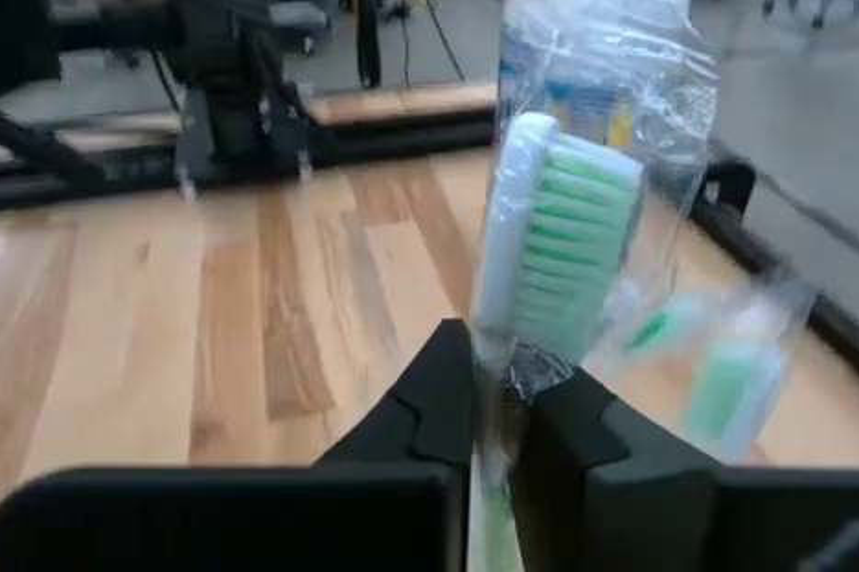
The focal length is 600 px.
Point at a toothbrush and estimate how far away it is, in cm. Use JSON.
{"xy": [563, 206], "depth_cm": 7.7}
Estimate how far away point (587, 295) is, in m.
0.08
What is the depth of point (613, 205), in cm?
7.7
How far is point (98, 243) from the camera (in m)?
0.49
